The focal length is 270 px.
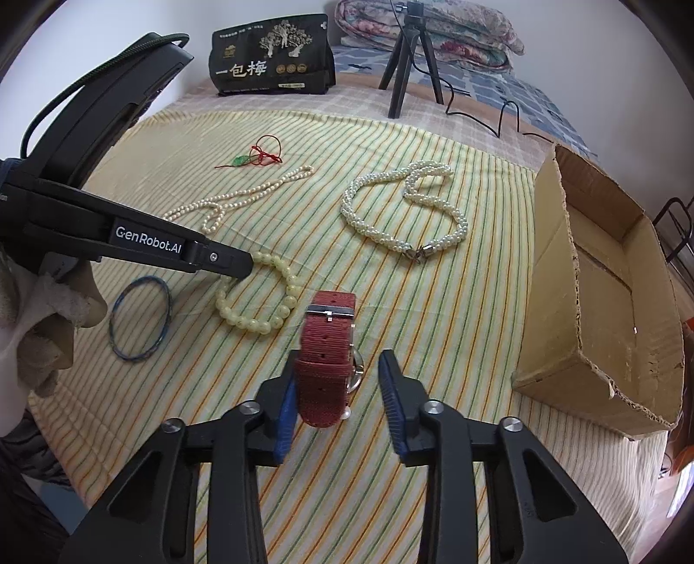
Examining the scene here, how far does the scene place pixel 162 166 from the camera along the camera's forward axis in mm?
251

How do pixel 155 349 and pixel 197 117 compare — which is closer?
pixel 155 349

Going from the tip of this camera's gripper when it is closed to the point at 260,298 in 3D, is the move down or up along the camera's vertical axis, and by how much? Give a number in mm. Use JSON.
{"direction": "up", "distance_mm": 30}

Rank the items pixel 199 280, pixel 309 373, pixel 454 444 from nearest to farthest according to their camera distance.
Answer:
pixel 454 444
pixel 309 373
pixel 199 280

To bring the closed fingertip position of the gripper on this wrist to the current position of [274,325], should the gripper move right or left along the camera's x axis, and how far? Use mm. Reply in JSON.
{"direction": "left", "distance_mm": 41}

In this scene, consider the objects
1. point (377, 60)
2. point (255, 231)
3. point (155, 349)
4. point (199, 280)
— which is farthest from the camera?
point (377, 60)

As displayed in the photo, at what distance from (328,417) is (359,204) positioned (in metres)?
0.16

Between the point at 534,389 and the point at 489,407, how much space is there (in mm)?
30

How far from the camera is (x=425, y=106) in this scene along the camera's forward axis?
33.8 centimetres

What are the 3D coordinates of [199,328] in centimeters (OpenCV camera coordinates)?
(-9.2, 2.6, 15.4)

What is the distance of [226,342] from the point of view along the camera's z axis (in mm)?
150

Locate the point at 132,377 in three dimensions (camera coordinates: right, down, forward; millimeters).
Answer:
(-144, 61, 134)

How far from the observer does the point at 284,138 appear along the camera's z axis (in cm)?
26.5

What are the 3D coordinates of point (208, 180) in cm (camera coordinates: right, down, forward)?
(-13.4, -10.9, 23.0)

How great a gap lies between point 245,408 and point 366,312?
102 mm

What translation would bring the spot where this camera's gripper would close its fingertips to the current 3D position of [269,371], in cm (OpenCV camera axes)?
(-4.2, 1.0, 1.2)

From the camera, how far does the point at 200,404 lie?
0.426 feet

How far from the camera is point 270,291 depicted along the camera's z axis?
167 mm

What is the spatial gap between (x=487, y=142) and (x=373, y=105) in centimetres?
17.5

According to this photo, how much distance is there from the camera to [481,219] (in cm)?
20.1

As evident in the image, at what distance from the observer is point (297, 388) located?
0.09 meters

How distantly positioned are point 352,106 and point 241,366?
1.204ft

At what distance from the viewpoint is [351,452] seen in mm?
120

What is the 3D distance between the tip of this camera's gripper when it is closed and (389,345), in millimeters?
33

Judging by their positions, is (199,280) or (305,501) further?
(199,280)
